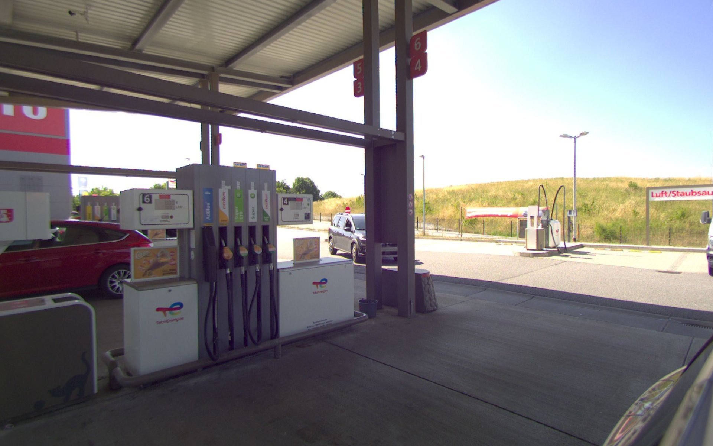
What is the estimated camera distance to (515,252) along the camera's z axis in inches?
547

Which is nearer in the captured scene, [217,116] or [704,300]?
[217,116]

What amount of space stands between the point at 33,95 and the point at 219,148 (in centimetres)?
764

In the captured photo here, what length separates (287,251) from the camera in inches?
651

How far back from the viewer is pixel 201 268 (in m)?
3.61

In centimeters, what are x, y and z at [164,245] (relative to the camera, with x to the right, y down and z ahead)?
(-186, 26, 366)

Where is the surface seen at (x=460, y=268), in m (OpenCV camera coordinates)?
(3.10, 1.38, 10.52)

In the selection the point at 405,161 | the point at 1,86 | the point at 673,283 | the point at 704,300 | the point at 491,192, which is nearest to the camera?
the point at 1,86

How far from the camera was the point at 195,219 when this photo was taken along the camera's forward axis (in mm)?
3602

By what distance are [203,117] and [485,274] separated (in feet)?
25.4

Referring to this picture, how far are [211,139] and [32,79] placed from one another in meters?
7.69

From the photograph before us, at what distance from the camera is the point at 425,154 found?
2356 centimetres

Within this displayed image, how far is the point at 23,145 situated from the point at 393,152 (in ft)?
88.5

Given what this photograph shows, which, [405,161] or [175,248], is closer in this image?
[175,248]

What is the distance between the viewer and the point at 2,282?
5.84 meters

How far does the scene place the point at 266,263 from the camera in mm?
4112

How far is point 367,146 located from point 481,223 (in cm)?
3921

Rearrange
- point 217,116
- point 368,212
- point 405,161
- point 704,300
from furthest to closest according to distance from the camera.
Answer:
point 704,300 → point 368,212 → point 405,161 → point 217,116

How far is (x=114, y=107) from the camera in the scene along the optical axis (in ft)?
11.8

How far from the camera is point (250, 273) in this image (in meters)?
9.99

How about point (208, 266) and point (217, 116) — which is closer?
point (208, 266)

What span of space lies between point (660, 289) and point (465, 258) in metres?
5.71

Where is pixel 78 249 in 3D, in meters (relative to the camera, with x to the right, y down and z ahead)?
(-4.85, 0.53, 6.54)
